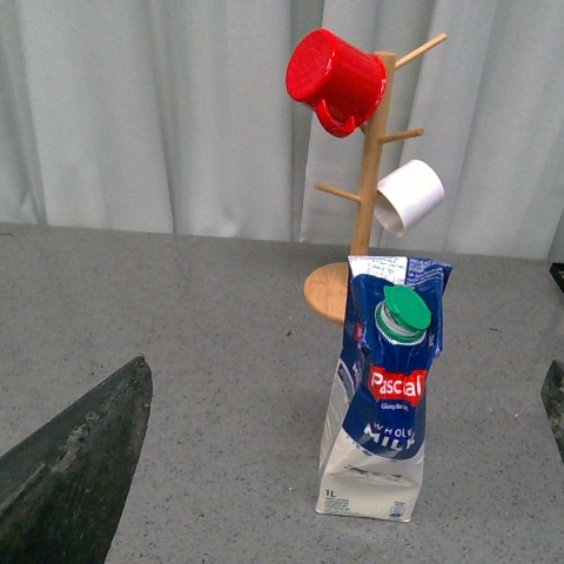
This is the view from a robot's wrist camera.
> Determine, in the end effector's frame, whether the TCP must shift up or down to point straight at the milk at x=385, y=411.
In the tool frame, the vertical direction toward the milk at x=385, y=411 is down.
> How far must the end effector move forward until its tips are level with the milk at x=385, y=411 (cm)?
Along the gripper's pointing direction, the milk at x=385, y=411 lies ahead of the fingertips by 11.8 cm.
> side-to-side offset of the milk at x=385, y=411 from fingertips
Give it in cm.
The lateral shift required before the jaws line up with the milk at x=385, y=411 is 3.9 cm right.
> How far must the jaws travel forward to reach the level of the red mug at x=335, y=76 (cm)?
Looking down the gripper's axis, the fingertips are behind the red mug at x=335, y=76 by 36.9 cm.
